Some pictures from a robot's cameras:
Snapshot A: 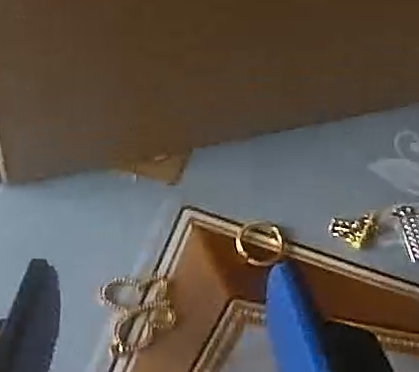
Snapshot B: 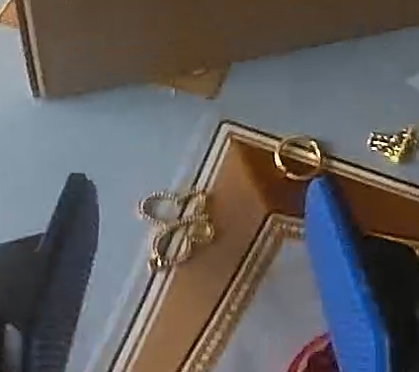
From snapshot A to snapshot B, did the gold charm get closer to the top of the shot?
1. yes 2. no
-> 1
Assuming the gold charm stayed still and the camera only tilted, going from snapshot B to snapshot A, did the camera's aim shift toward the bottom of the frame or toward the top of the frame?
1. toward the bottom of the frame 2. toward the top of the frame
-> 2
